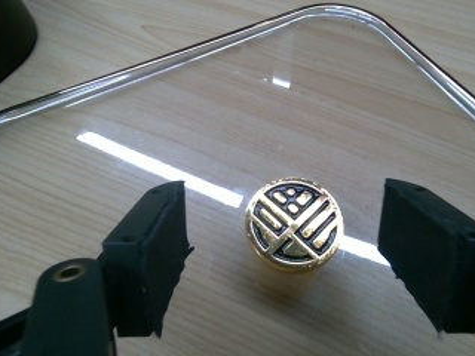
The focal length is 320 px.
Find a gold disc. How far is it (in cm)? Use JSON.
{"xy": [294, 224], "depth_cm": 11.1}
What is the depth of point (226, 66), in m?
0.185
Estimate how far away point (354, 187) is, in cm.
14.8
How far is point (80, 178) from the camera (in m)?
0.149
